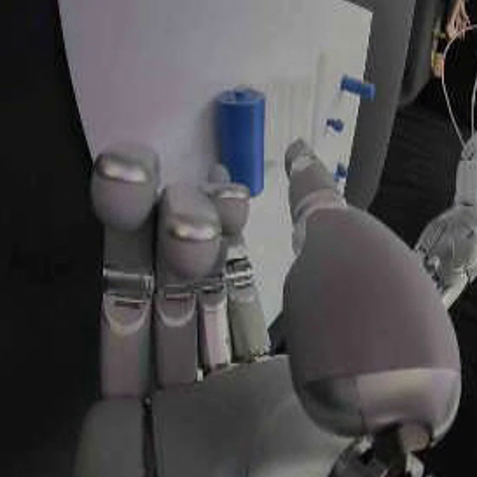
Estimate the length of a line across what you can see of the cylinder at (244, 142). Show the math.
Actual size ~ 3.5 cm
Opposite edges: (215, 142), (264, 142)
Apparent size = 264 - 215 = 49 px
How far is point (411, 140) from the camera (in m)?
1.855
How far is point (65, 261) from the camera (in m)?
0.108
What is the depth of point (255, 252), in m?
0.270
